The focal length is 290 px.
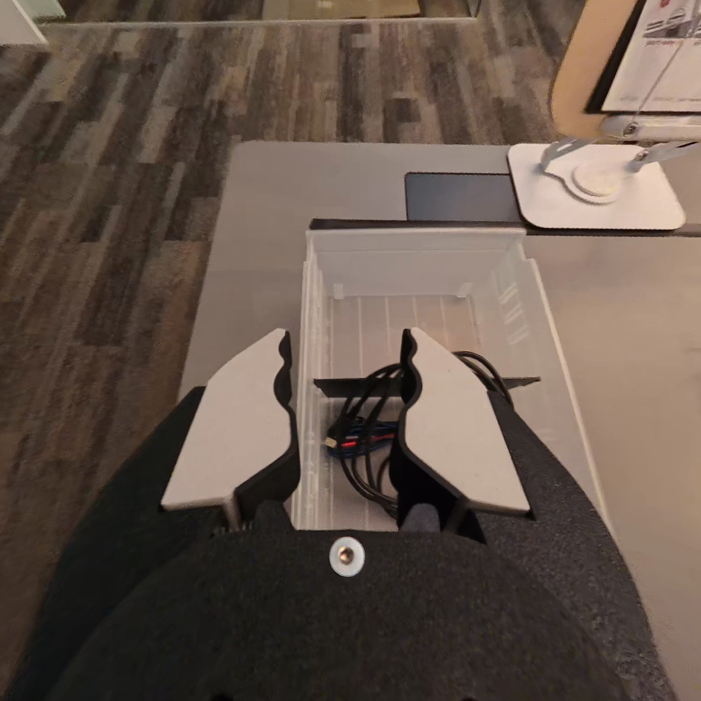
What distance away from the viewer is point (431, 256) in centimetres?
31.1

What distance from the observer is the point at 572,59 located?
257mm

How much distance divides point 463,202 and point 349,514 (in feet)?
1.43

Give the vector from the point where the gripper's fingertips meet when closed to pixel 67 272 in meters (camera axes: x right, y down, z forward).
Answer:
(-1.212, -0.327, 1.116)

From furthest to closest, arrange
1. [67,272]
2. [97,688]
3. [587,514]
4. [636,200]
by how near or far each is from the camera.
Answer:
[67,272]
[636,200]
[587,514]
[97,688]

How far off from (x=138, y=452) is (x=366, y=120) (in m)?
1.98

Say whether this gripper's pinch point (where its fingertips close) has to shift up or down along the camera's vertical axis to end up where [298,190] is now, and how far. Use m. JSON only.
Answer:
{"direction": "up", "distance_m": 0.231}

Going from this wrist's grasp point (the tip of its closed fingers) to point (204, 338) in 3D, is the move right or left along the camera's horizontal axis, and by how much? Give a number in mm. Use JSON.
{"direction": "left", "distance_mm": 176}

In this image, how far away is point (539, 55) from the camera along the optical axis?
1774mm

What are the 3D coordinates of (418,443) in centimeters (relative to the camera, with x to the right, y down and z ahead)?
(1.7, 2.3, 7.4)

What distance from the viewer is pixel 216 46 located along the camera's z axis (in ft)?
6.12

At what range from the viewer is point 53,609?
0.151 feet

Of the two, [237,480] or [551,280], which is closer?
[237,480]

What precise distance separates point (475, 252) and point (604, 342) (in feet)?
0.66

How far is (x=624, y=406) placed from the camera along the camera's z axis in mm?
324

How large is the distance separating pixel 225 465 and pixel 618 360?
1.441 feet

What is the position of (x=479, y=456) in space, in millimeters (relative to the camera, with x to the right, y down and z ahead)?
(31, 26, 71)

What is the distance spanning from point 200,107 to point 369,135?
3.189ft

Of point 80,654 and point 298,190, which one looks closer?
point 80,654

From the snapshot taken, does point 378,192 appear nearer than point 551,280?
No

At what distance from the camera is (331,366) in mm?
341

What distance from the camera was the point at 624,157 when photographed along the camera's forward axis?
45.1 cm

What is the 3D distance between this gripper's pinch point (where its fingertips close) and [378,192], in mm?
373

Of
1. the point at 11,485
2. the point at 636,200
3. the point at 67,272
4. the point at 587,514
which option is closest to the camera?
the point at 587,514

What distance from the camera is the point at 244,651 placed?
4.0 cm

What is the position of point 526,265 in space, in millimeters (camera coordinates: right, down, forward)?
(165, -79, 276)

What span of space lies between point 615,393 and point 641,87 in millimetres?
294
